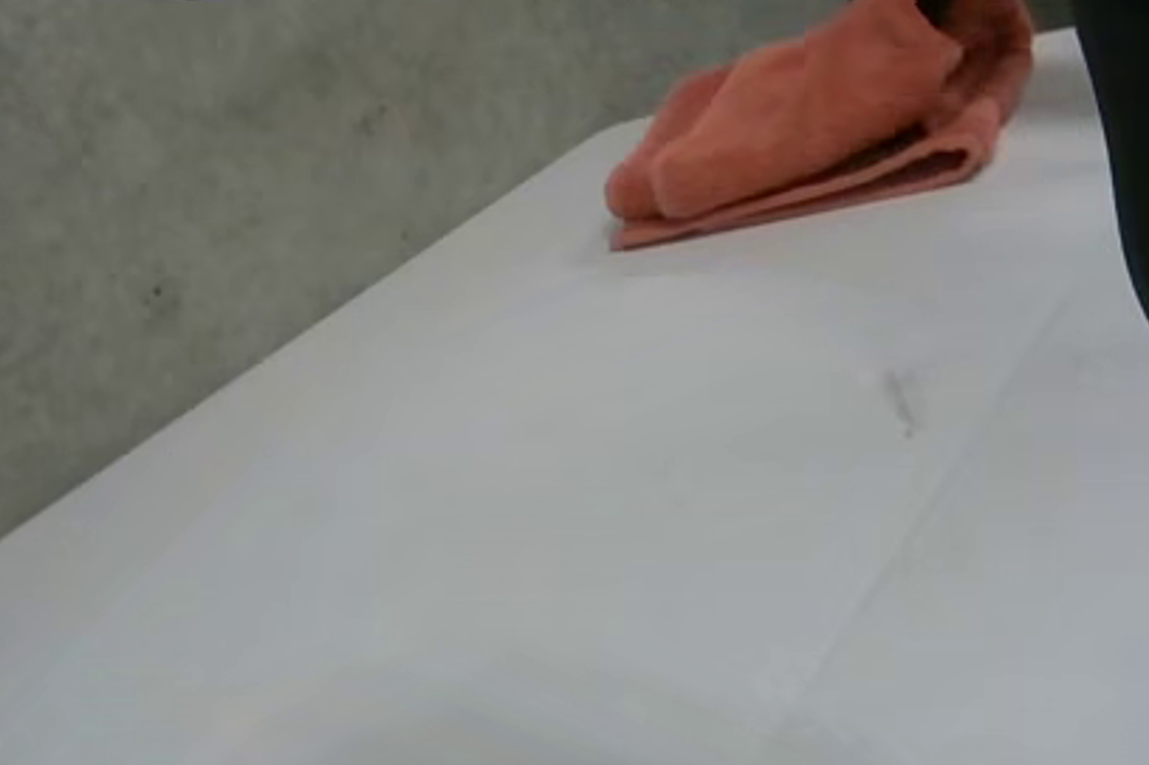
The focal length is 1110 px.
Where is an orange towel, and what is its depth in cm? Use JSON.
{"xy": [870, 108], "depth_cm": 55.9}
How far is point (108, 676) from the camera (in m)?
0.43
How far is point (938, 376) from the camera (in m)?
0.40
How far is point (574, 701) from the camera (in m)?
0.32
